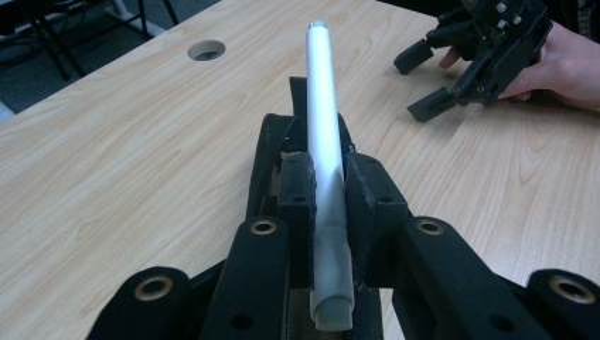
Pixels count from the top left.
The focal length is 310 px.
What's the camera depth reading for the pen at (326, 135) in centimetres? Tell me briefly. Looks like 13.0 centimetres.
If I'm looking through this camera, how far away is the case at (266, 150) in centimetres? Tell me briefly. Looks like 21.1 centimetres.
Could you check which is nearer to the camera, the surface at (367, 254) or the surface at (142, 29)? Answer in a sentence. The nearer one is the surface at (367, 254).
Tell me the distance from the camera to the surface at (522, 70). Give it in centimetres. Answer in a sentence. The camera is 28.0 centimetres from the surface at (522, 70).
